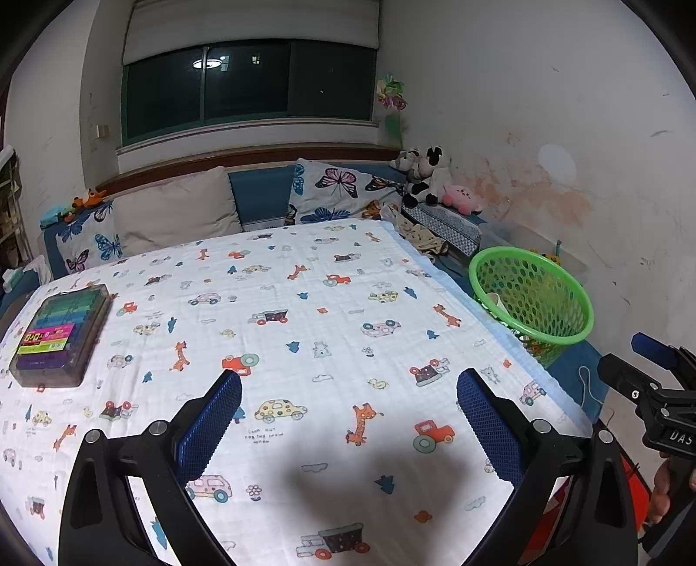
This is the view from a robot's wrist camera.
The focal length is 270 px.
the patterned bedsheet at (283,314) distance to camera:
0.364m
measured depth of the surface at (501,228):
1.002m
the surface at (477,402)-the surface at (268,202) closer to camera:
the surface at (477,402)
